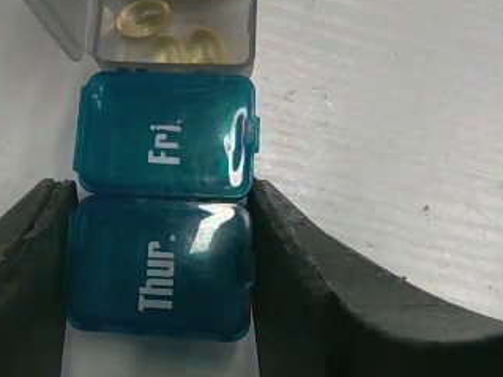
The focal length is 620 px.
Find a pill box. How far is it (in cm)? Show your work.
Location: (155, 265)
Edge pixels: (156, 335), (163, 201)
Size in the image = √((163 − 156)² + (335 − 201)²) = 134 px
Real size ≈ 2.7 cm
Depth = focal length × real size / size in the image = 620 × 2.7 / 134 = 12.5 cm
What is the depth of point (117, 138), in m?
0.14
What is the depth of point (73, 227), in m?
0.13
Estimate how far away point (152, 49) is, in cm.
14.6
